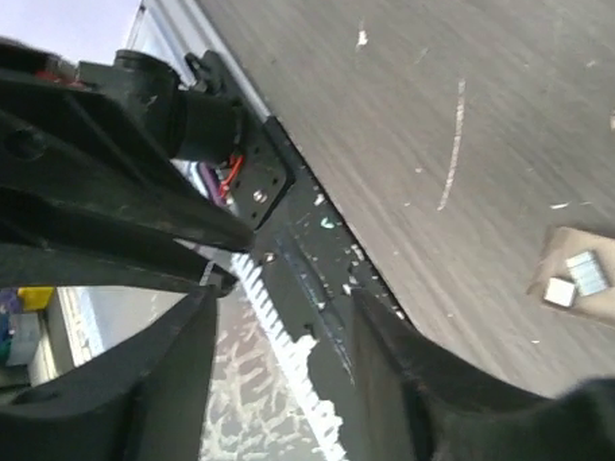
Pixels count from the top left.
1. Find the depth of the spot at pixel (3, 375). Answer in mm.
3497
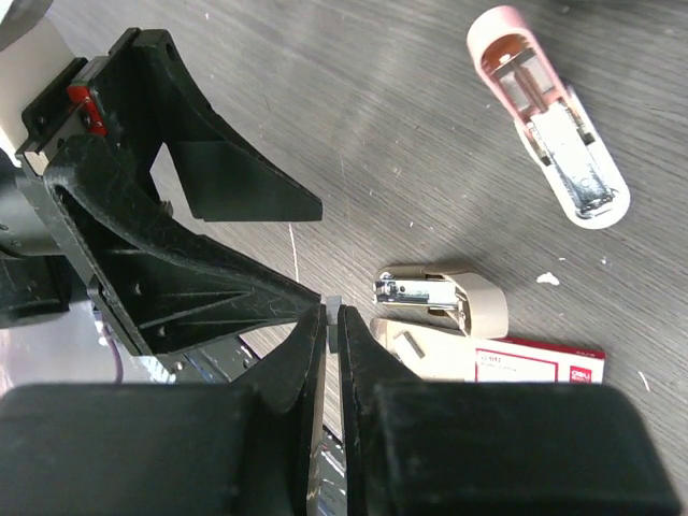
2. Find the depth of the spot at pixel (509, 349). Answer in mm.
227
